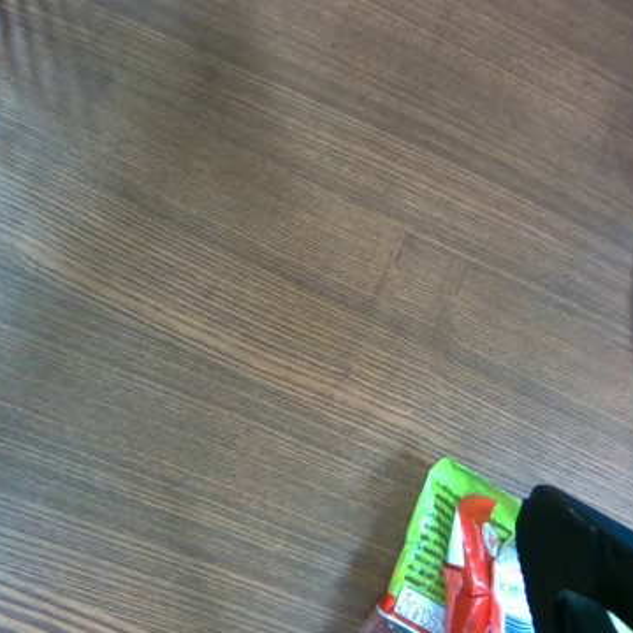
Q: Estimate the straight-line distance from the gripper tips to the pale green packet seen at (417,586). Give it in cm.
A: 19.2 centimetres
